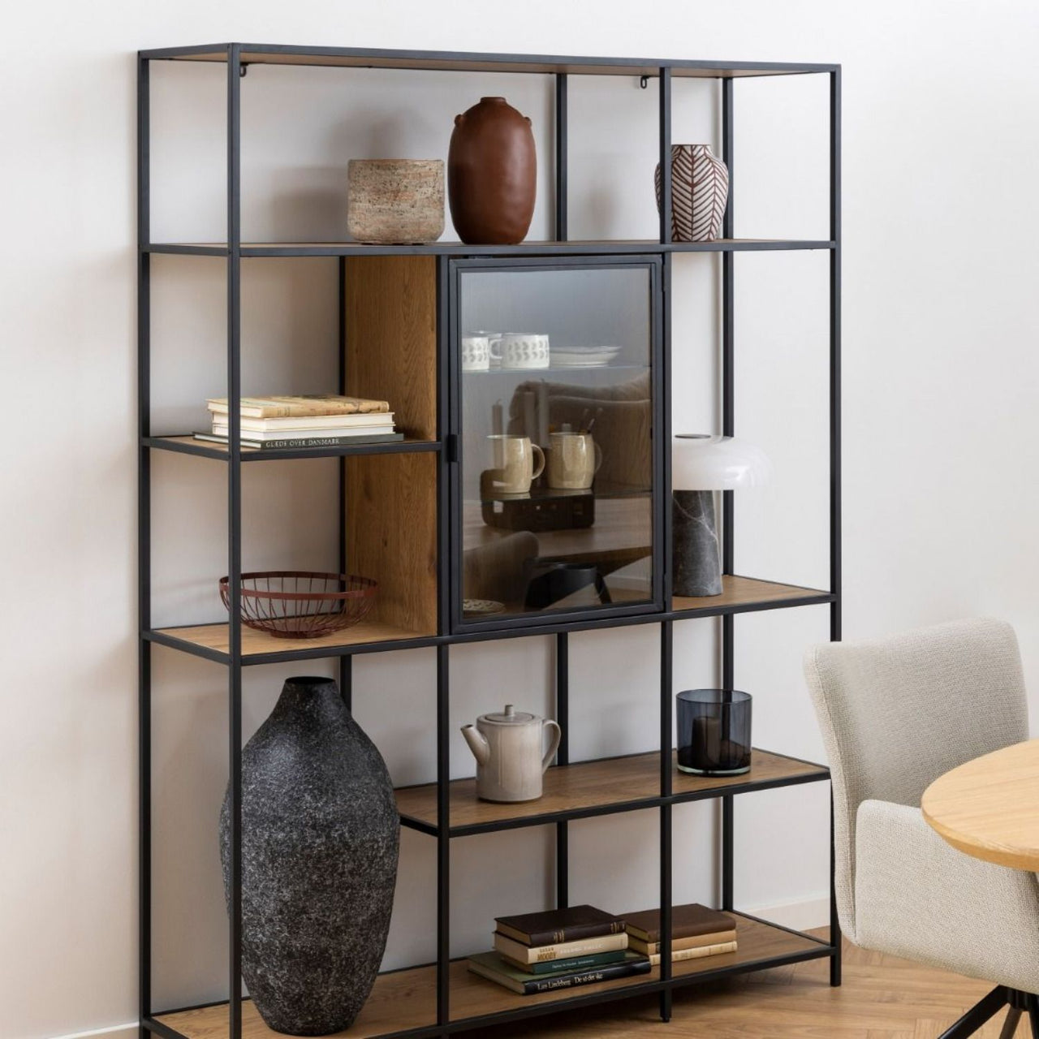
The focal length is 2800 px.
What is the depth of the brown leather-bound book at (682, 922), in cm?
604.1
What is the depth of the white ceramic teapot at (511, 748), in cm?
557.3
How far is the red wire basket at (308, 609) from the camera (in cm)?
528.6
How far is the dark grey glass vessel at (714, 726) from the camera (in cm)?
601.0
